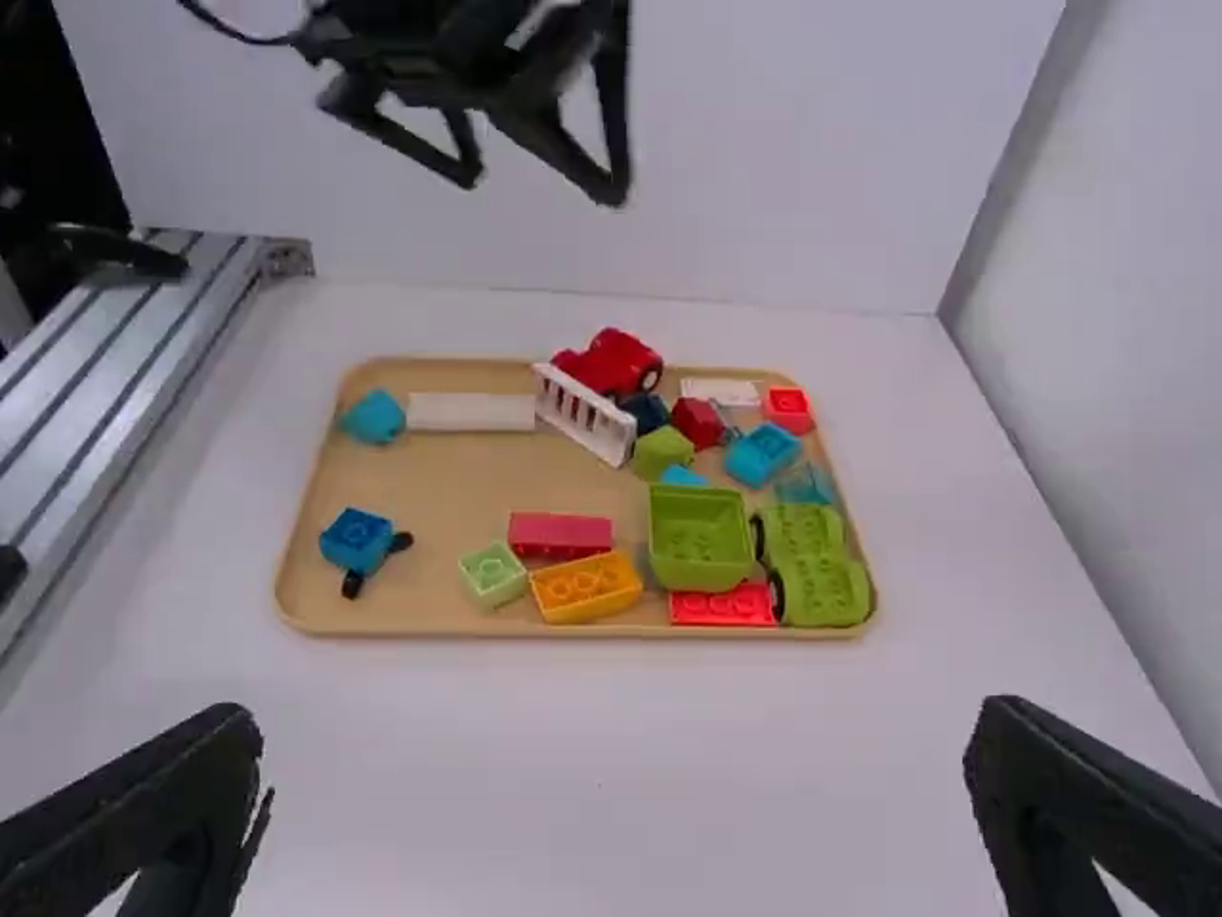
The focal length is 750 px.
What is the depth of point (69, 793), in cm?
6.9
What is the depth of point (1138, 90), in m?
0.54
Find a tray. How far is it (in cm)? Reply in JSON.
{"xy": [440, 629], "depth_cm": 44.2}
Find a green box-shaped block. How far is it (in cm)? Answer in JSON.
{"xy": [699, 535], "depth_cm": 48.8}
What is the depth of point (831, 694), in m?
0.44
